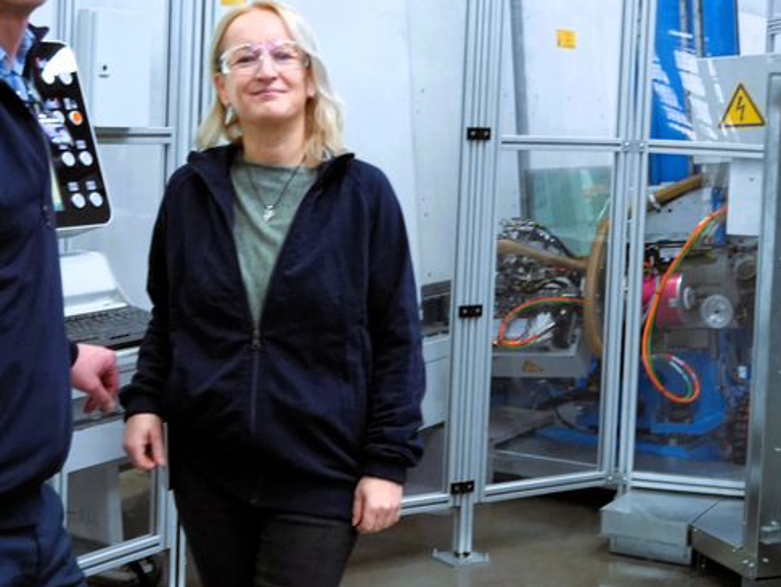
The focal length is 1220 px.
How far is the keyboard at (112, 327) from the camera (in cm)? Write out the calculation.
Edge pixels: (67, 331), (149, 316)
Physical size ≈ 18.7 cm
Size in pixels = √((149 − 67)² + (331 − 316)²) = 83 px
Depth = focal length × physical size ÷ size in pixels = 1220 × 18.7 ÷ 83 = 274.9 cm
